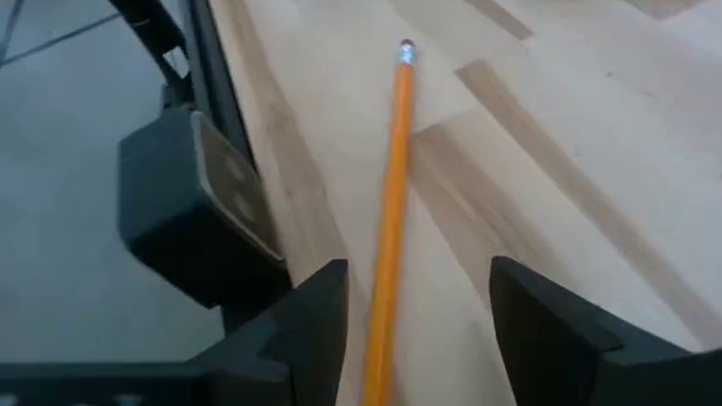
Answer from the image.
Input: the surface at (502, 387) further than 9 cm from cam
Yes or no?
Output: yes
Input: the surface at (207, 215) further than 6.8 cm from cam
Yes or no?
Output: yes
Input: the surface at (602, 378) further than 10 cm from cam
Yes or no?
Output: no
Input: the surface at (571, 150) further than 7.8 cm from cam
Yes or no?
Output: yes
